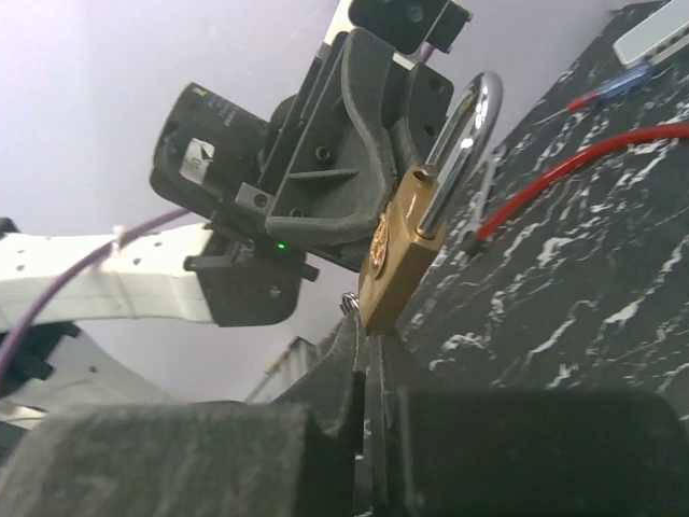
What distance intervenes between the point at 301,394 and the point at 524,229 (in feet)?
1.67

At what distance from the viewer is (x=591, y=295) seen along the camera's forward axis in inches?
16.13

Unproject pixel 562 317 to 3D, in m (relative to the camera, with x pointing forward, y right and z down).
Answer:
(0.423, 0.205, 0.055)

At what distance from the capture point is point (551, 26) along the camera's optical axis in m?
0.70

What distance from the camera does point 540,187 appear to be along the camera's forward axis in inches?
21.78

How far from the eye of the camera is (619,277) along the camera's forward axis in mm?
397

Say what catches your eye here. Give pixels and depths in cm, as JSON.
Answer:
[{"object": "brass padlock", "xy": [399, 253], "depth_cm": 11.8}]

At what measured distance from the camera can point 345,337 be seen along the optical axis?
119 mm

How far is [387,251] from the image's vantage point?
0.13 m

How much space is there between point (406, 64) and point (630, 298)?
28.2 centimetres

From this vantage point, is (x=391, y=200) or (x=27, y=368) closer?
(x=391, y=200)

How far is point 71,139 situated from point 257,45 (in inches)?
11.36

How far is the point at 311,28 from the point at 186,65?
0.18 m

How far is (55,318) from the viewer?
360mm

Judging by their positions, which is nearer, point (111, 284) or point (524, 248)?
point (111, 284)

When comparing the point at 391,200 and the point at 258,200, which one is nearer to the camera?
the point at 391,200

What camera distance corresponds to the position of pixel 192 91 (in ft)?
0.88

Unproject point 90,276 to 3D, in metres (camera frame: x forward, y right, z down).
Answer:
(0.337, -0.176, 0.013)
